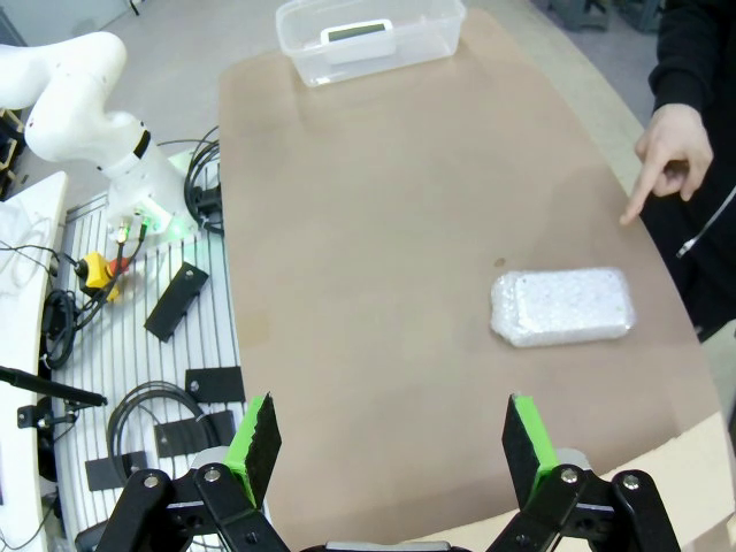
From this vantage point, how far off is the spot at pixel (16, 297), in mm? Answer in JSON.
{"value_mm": 719}

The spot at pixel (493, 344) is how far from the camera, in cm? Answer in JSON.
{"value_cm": 48.2}

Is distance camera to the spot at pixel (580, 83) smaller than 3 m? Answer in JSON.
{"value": true}

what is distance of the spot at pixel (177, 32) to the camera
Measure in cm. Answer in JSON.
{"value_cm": 253.8}

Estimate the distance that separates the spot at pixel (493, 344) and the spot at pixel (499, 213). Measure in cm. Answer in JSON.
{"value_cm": 18.5}

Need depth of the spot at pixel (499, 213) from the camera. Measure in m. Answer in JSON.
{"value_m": 0.550}

